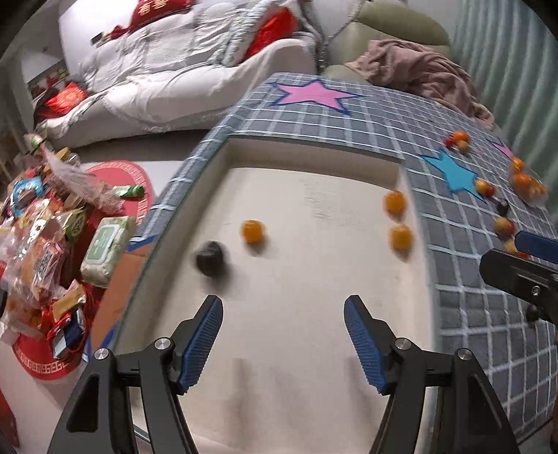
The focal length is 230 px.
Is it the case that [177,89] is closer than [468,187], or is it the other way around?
[468,187]

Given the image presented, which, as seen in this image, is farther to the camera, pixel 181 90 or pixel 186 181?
pixel 181 90

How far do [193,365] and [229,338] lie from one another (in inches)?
3.14

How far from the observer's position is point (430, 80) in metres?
0.67

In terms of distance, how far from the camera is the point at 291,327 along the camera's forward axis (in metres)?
0.15

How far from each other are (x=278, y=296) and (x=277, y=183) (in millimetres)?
124

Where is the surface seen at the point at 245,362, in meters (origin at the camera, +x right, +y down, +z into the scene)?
(-0.023, 0.091, 0.131)

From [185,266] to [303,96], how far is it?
1.353 ft

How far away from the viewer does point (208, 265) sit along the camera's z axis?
16.0 centimetres

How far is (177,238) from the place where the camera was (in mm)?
175

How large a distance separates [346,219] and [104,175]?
0.81 meters

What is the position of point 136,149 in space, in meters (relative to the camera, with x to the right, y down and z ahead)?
(-0.988, -0.551, 1.282)

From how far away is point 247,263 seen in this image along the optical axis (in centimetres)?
17.9

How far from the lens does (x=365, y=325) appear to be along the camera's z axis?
0.268 ft

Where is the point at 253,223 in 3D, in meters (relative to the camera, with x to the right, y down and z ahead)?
(-0.020, -0.003, 0.181)

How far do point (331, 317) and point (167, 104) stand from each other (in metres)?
1.28

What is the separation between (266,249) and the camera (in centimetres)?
18.7

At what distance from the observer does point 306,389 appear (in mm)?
120

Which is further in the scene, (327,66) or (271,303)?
(327,66)

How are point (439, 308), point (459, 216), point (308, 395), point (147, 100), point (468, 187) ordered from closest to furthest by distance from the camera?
point (308, 395) → point (439, 308) → point (459, 216) → point (468, 187) → point (147, 100)

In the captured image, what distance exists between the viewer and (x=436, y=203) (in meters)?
0.23

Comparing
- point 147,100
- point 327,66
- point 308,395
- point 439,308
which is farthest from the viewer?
point 147,100
